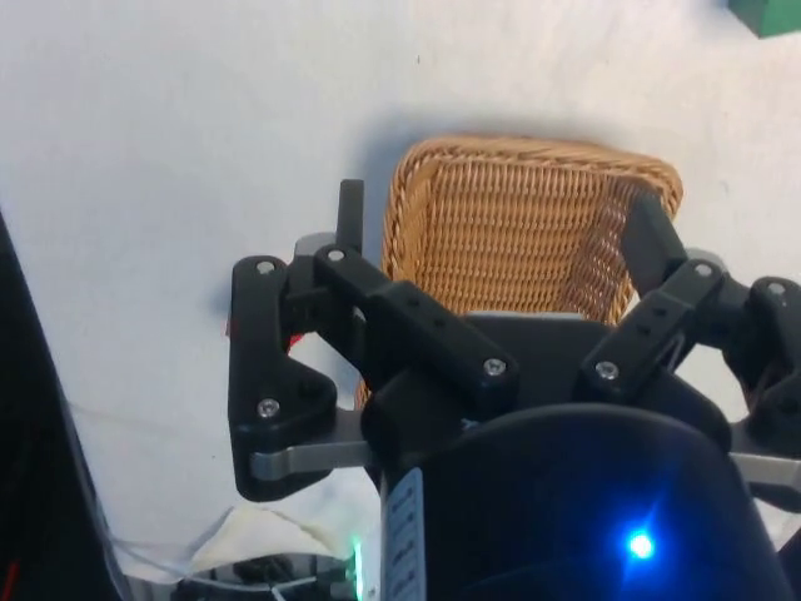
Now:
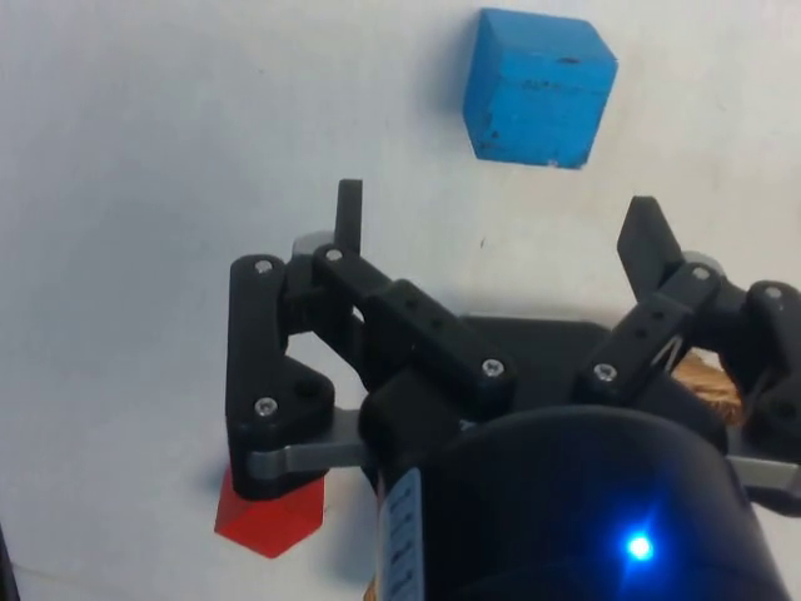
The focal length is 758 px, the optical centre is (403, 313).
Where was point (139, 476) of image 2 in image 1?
[160, 303]
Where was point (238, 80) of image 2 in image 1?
out of view
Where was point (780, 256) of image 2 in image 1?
[678, 55]
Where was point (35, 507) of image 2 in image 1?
[78, 336]
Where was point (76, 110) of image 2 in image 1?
out of view
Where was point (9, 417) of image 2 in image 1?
[47, 252]
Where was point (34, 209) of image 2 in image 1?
[46, 57]
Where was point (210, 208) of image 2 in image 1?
[187, 45]
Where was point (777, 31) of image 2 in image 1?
out of view
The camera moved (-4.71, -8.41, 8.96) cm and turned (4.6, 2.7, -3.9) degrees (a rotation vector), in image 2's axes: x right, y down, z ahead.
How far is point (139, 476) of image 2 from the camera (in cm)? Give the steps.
In image 1: (160, 303)
Lens distortion: small
Corrected for the turn = (160, 303) rotated by (-4.6, -2.7, 3.9) degrees = (119, 346)
Disparity in y = 346 - 476 = -130 px
Pixels from centre = 346 - 313 = 33 px
Depth = (focal length · move down - pixels from centre · move ahead) / disparity = (758 · (-8.41) - 33 · 8.96) / (-130) = (-6374.78 - 295.68) / (-130) = -6670.46 / (-130) = 51.3 cm
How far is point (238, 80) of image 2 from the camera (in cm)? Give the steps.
In image 1: out of view, so can't triangulate
Depth by eye ≈ 35.9 cm
